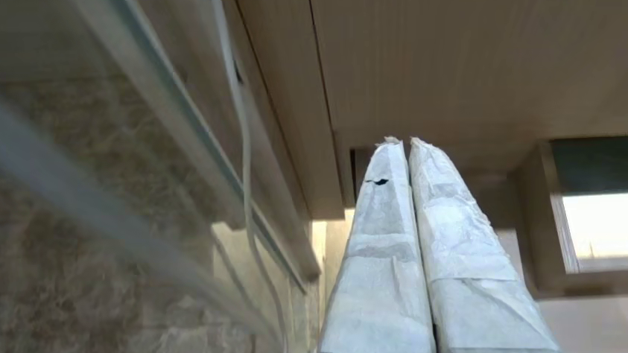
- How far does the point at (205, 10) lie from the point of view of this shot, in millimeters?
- It's 307 mm away.
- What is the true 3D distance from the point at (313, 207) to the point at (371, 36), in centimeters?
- I get 35.5 cm.
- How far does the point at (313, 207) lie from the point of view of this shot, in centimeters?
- Roughly 71.1 cm.
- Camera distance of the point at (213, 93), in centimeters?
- 36.7 cm from the camera.
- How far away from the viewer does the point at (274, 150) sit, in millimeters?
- 493 mm or so.
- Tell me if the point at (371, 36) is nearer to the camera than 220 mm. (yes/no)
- No
